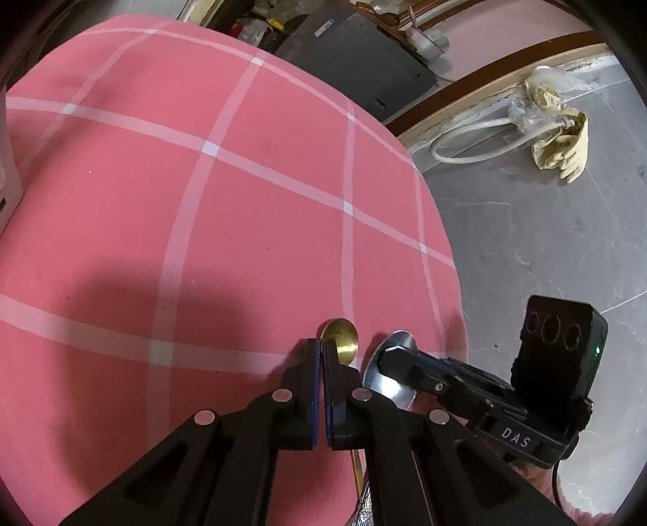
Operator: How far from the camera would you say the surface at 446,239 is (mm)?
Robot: Approximately 274 mm.
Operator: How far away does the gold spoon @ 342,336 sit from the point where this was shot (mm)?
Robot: About 132 mm.
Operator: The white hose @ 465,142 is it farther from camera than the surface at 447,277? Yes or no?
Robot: Yes
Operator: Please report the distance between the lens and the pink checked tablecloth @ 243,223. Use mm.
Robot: Maybe 116 mm.
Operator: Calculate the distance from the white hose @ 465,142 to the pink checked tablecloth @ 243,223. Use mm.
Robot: It's about 777 mm.
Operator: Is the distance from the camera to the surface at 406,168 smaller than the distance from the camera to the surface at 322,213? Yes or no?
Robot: No
